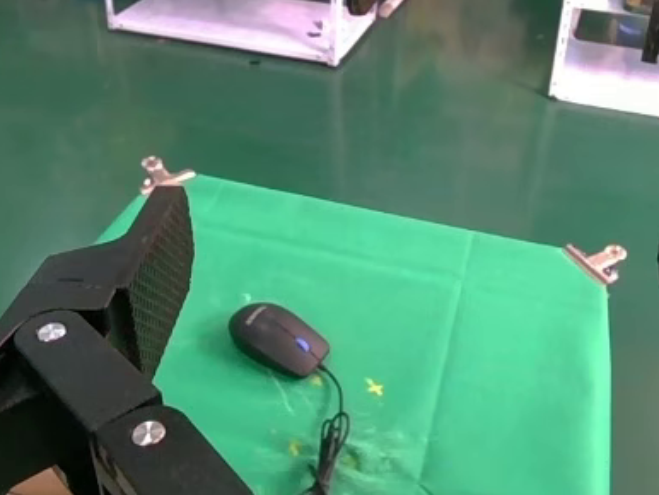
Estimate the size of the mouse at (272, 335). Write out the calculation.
Real span ≈ 9.8 cm
Opposite edges: (237, 312), (318, 366)
Apparent span = √((318 - 237)² + (366 - 312)²) = 97 px
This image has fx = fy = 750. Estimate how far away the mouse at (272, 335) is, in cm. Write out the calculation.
Depth = focal length · real span / apparent span = 750 · 9.8 / 97 = 75.8 cm
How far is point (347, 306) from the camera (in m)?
0.80
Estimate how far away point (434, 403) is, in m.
0.69
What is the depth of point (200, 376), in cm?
70.6
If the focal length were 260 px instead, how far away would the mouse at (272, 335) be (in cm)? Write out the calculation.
Depth = focal length · real span / apparent span = 260 · 9.8 / 97 = 26.3 cm
